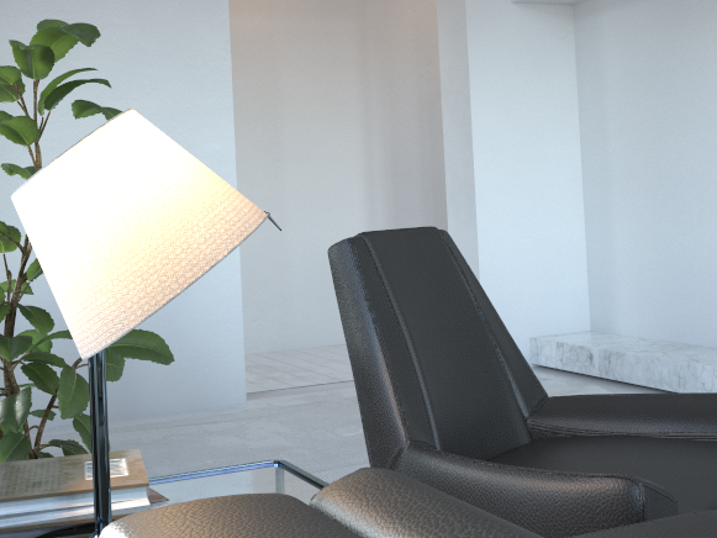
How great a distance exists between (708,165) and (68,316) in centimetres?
403

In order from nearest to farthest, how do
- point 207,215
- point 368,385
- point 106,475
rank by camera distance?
point 207,215 < point 106,475 < point 368,385

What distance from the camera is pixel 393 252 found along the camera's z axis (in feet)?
7.59

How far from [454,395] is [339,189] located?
4763 mm

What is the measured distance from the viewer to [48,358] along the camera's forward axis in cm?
245

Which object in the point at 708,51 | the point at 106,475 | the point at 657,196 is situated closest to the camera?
the point at 106,475

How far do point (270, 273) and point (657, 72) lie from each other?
2719mm

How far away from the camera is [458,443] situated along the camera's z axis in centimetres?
224

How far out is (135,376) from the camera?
4849mm

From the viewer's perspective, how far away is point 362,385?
218 cm

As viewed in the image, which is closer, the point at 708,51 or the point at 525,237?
the point at 708,51

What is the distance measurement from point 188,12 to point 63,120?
0.75 meters

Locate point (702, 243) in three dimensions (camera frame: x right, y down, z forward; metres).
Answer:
(1.58, -0.12, 5.02)

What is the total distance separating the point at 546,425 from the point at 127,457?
985 millimetres

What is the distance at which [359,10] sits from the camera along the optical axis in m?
6.98

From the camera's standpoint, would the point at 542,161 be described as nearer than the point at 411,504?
No

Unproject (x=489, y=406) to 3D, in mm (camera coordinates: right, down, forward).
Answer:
(277, 290, 2355)

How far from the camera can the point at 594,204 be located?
226 inches

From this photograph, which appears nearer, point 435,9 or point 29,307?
point 29,307

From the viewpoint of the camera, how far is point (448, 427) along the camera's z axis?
2.22m

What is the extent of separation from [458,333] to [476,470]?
0.53 metres

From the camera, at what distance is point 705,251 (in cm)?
501

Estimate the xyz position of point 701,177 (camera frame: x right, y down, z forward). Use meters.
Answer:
(1.57, -0.42, 4.99)
